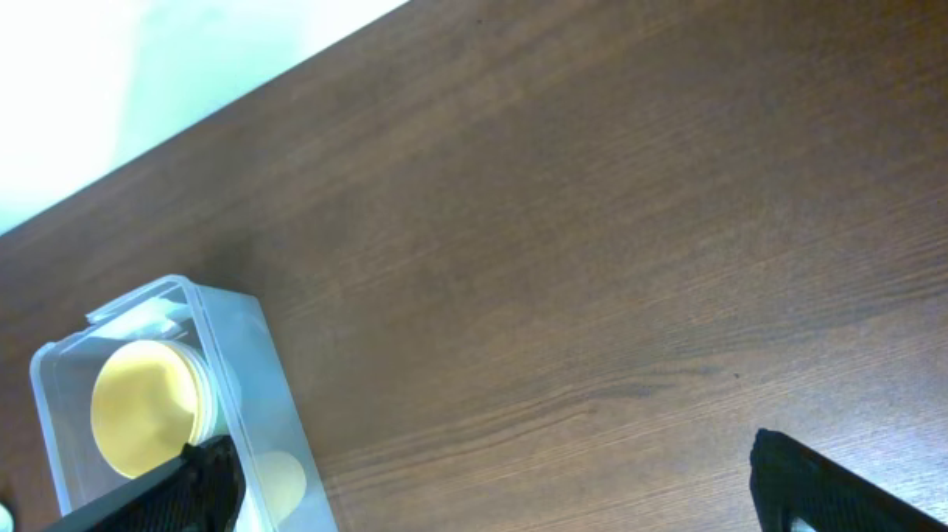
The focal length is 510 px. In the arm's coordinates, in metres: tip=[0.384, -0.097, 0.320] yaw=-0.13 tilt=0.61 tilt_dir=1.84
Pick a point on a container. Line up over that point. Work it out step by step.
Container: pixel (231, 344)
Spot straight below the gripper: (590, 370)
Gap right in the image ≈ -0.295 m
Gap up in the image ≈ 0.018 m
Image right, in the arm's axes = (cos(yaw), sin(yaw)) = (cos(-0.13), sin(-0.13)) = (0.992, -0.130)
Image up, in the arm's axes = (-sin(yaw), cos(yaw)) = (0.130, 0.992)
Move = gap right · image right + gap up · image up = -0.295 · (0.992, -0.130) + 0.018 · (0.130, 0.992) = (-0.290, 0.056) m
New position = tip + move = (0.384, -0.097) + (-0.290, 0.056) = (0.094, -0.041) m
Distance to move = √((-0.290)² + 0.056²) = 0.295 m
Lined up to begin with (within 0.02 m)? 0.295 ≥ 0.02, so no
